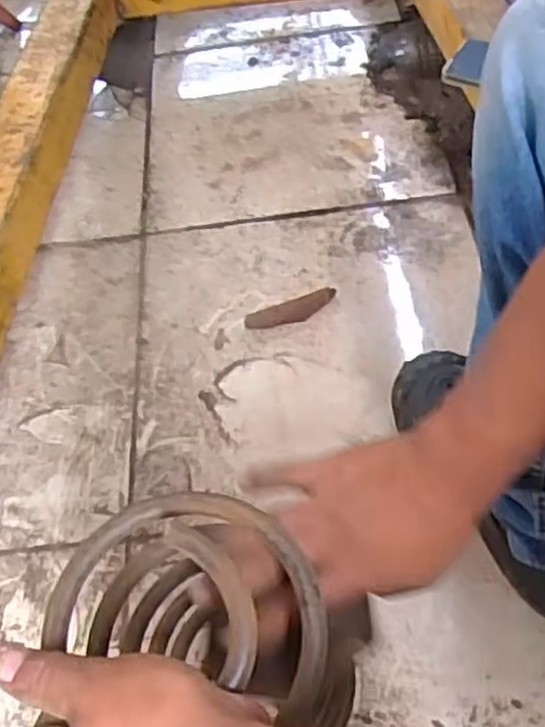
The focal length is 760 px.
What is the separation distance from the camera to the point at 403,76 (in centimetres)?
104.7

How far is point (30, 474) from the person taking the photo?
2.489ft

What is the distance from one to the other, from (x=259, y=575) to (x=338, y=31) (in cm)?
97.5

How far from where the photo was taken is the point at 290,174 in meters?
0.981

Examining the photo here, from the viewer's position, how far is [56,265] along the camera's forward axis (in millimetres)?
921

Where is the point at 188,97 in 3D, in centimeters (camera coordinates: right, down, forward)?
(-12.5, -39.7, 110.3)

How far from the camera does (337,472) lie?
0.451m

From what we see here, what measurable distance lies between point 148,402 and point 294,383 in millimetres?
154

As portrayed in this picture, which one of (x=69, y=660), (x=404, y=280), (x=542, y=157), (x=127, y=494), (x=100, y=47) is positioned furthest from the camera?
(x=100, y=47)

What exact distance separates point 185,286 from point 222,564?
555 millimetres

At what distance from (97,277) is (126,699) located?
0.650 meters

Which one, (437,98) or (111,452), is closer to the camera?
(111,452)

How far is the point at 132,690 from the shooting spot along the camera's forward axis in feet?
1.048

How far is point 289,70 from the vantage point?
1.098 metres

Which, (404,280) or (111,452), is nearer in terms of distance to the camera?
(111,452)

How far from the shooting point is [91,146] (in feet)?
3.396

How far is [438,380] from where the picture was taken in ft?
2.312

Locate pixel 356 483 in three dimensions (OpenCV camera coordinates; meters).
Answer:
(0.048, 0.068, 0.440)

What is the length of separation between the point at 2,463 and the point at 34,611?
0.159m

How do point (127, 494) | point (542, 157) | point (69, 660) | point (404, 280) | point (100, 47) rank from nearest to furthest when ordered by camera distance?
point (69, 660) < point (542, 157) < point (127, 494) < point (404, 280) < point (100, 47)

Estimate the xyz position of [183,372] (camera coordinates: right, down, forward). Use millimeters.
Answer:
(-95, 8, 815)

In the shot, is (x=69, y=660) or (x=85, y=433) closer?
(x=69, y=660)

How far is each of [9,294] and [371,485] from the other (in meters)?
0.444
